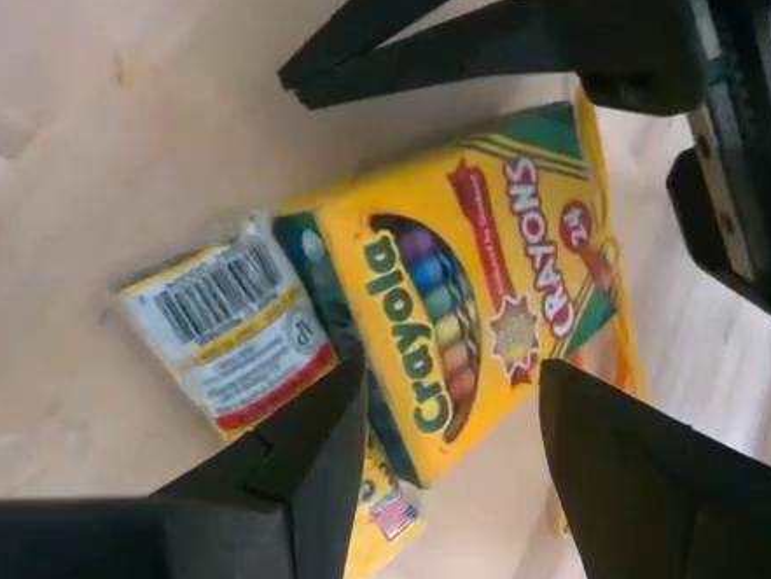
Prompt: Seen from the camera, would moving leftward make the gripper's sideways miss of the small yellow barcoded packet at <228, 336> worse?
Response: No

Prompt: Turning the photo upside down by flipping it top to bottom, on which side would the small yellow barcoded packet at <228, 336> appear, right or left?
Response: Left

